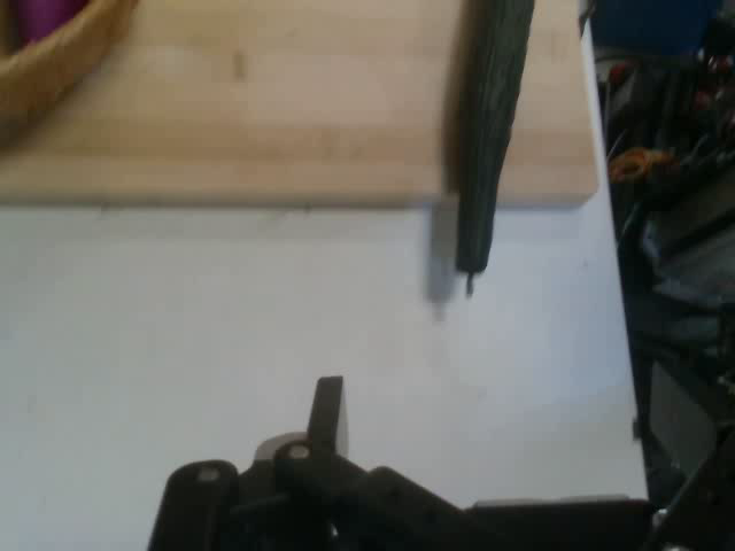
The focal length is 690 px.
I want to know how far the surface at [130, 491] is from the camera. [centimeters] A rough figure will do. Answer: 35 cm
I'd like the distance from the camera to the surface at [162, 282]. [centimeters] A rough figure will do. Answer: 38 cm
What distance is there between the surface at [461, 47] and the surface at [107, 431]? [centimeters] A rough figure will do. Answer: 31 cm
